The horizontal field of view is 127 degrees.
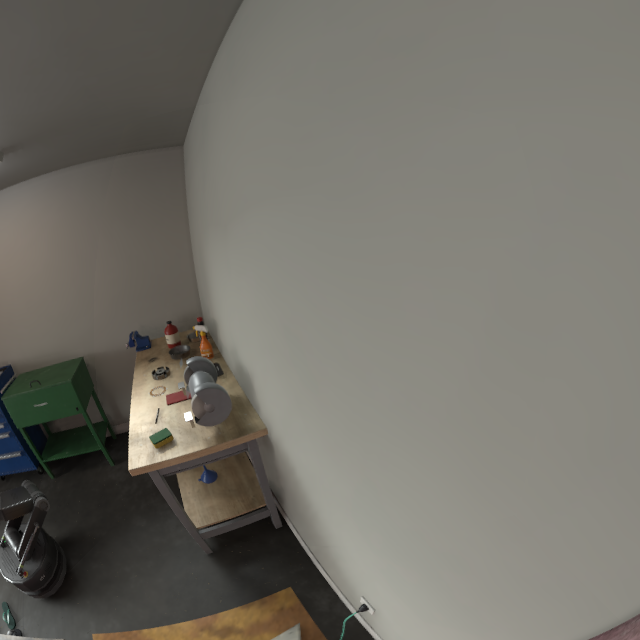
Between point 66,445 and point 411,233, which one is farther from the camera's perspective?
point 66,445

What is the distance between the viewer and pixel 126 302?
6.650ft

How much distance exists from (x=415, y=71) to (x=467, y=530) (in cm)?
54.9

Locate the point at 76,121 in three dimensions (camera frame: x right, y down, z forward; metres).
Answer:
(-1.300, -1.060, 0.876)

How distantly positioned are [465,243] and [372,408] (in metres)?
0.287

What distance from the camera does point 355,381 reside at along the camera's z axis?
451mm

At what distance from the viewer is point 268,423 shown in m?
1.097

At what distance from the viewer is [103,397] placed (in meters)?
2.068

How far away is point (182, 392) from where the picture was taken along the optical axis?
1377 mm

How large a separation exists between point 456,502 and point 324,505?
598mm

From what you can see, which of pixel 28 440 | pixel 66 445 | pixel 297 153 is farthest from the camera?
pixel 66 445

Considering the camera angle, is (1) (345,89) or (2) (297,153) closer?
(1) (345,89)

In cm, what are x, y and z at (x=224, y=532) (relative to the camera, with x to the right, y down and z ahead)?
(-53.5, 119.1, 124.8)

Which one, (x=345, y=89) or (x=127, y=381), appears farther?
(x=127, y=381)

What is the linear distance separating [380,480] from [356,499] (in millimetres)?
158

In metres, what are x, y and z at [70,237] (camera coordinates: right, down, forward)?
(-1.990, -0.658, 1.625)

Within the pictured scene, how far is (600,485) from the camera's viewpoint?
0.132 metres

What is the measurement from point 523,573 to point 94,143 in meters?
2.546

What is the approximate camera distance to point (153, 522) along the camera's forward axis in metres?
1.372

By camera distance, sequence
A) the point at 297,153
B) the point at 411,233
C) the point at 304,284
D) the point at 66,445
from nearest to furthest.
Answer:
the point at 411,233, the point at 297,153, the point at 304,284, the point at 66,445

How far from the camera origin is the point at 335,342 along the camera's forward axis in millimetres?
478

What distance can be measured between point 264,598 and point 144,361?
1.678 meters

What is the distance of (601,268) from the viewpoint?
0.129 m
